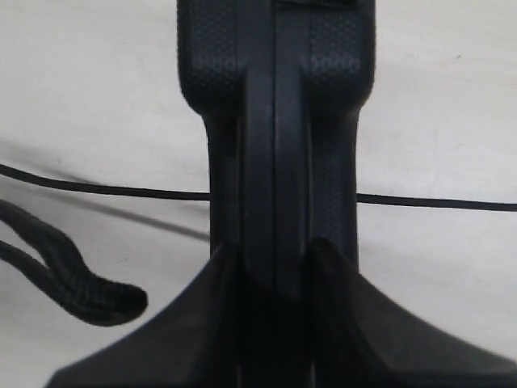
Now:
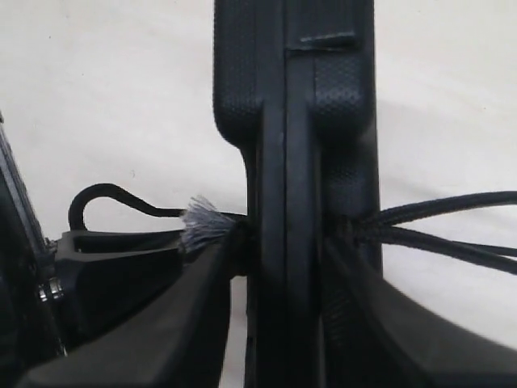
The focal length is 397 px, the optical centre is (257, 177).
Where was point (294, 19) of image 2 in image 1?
out of view
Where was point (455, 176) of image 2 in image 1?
[384, 130]
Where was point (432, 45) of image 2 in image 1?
out of view
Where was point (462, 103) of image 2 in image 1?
[385, 55]
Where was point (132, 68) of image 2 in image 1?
[31, 50]
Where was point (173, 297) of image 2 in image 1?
on the gripper
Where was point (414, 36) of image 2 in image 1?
out of view
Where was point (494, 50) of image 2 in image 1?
out of view
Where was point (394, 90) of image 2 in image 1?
hidden
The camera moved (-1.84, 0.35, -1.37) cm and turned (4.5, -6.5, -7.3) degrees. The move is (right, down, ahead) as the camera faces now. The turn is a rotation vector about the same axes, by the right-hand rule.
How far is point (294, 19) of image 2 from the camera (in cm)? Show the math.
In image 1: out of view, so can't triangulate
Depth by eye ≈ 11.2 cm
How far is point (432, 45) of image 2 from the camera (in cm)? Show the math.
In image 1: out of view, so can't triangulate
Depth by eye ≈ 33.8 cm
